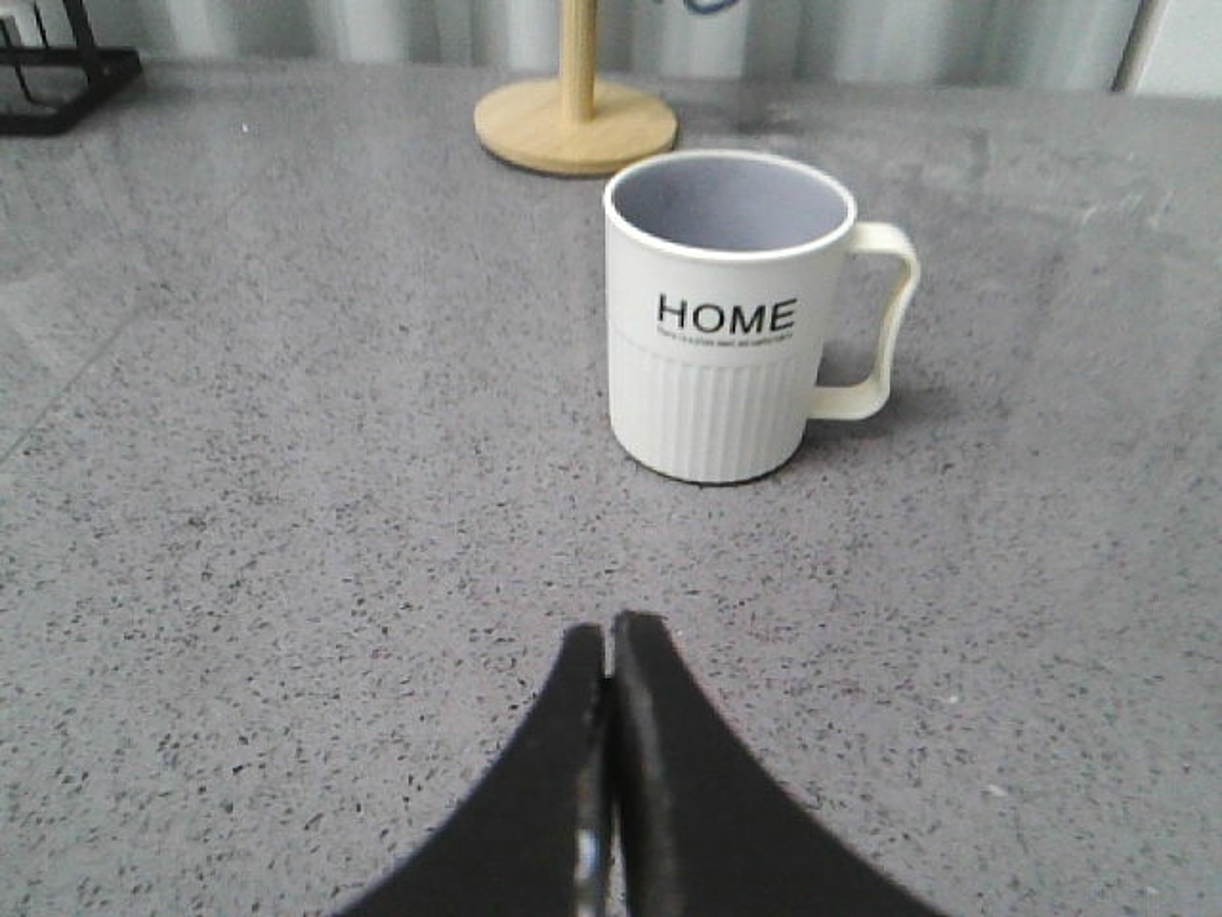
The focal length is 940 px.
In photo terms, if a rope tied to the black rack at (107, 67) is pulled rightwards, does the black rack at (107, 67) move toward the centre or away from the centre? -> toward the centre
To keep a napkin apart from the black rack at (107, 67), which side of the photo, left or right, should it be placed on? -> right
